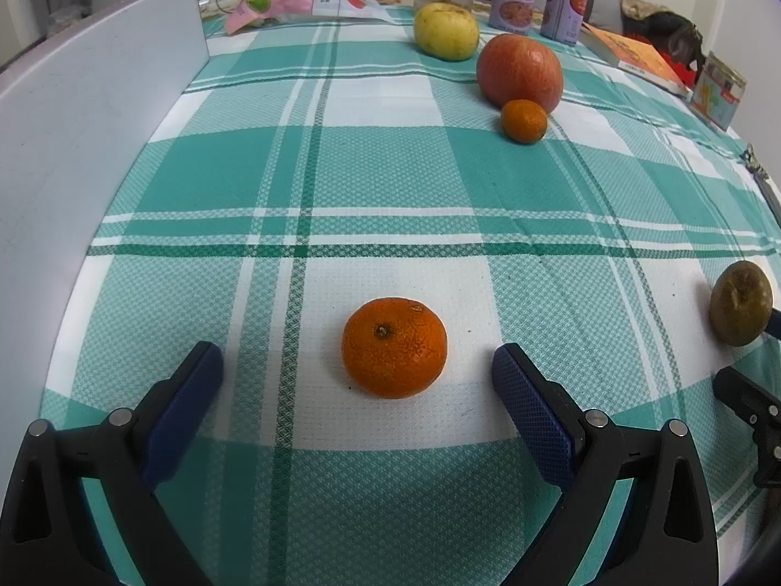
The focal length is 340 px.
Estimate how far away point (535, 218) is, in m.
0.152
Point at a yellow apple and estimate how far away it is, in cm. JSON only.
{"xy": [446, 31], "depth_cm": 24.8}
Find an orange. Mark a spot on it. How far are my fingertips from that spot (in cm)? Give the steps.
Where the fingertips would meet: at (354, 339), depth: about 13.1 cm
Orange: at (394, 347), depth: about 9.3 cm
Ahead = object depth - fingertip depth = 9.3 - 13.1 = -3.8 cm
Right of the fingertips: about 1.2 cm
Down from the fingertips: about -0.8 cm
Straight-line distance = sqrt(ahead^2 + right^2 + down^2) = sqrt((-3.8)^2 + 1.2^2 + (-0.8)^2) = 4.1 cm
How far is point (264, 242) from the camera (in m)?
0.145
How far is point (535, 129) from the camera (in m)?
0.177
